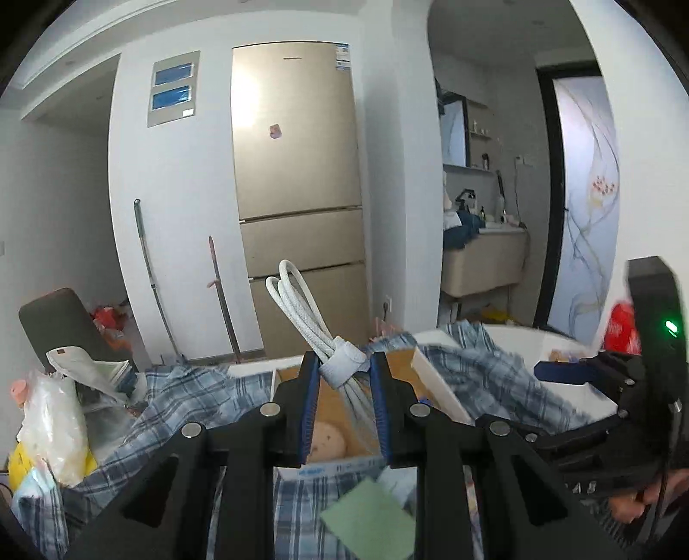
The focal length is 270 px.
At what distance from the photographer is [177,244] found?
4.493 feet

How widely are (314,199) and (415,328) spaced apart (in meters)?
0.955

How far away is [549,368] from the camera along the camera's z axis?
0.172 metres

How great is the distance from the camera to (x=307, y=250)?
111.3 centimetres

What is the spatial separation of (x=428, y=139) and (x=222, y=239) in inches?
50.93

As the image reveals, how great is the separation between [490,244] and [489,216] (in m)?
0.631

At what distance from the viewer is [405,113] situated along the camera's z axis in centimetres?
109.0

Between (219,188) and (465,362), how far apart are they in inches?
59.49

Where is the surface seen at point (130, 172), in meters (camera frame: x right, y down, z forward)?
(-1.324, -0.732, 1.112)

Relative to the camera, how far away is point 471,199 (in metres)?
1.658

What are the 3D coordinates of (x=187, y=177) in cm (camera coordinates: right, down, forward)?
(-92.8, -67.1, 126.2)

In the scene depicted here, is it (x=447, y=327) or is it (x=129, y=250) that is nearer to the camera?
(x=447, y=327)

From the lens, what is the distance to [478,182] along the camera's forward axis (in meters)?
1.807

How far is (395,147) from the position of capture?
1220 mm

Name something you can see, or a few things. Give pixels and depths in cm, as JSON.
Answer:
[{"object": "open cardboard box", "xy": [435, 388], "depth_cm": 36.9}, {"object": "plaid cloth", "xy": [194, 396], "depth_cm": 36.2}, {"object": "pale strap", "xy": [347, 366], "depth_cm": 11.1}]

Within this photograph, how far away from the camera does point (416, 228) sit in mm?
1316

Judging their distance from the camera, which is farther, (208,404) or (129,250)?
(129,250)

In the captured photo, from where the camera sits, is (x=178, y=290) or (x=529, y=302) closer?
(x=178, y=290)
